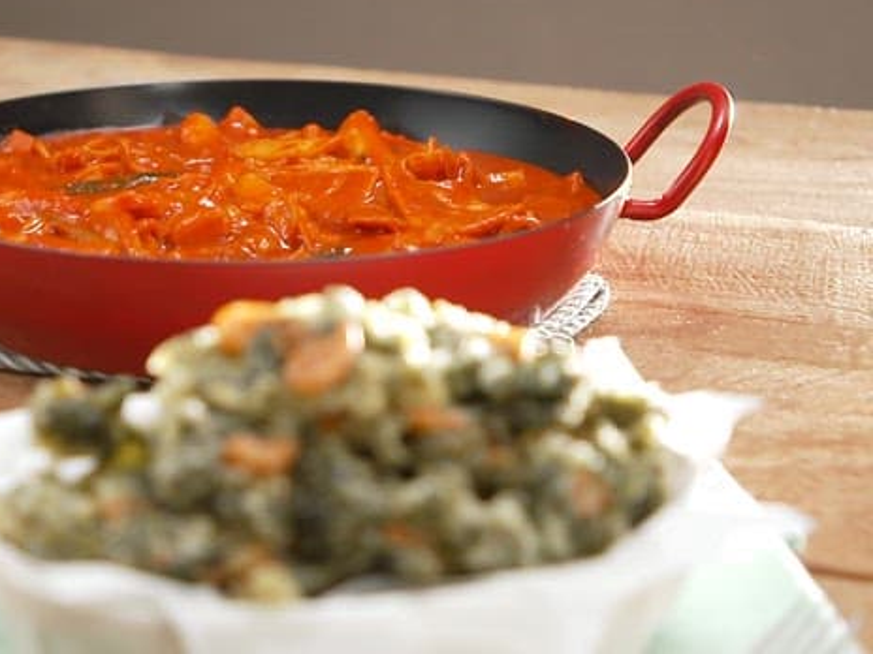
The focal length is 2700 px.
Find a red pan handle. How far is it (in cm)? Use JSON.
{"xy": [698, 156], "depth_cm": 99.9}
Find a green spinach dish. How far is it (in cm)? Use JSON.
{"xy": [341, 451], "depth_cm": 69.0}
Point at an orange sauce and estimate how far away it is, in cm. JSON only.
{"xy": [238, 192], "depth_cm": 97.9}
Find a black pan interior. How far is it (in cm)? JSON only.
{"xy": [271, 109], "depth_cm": 112.2}
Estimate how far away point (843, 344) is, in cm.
97.2
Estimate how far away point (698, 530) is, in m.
0.709
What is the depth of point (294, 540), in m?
0.691
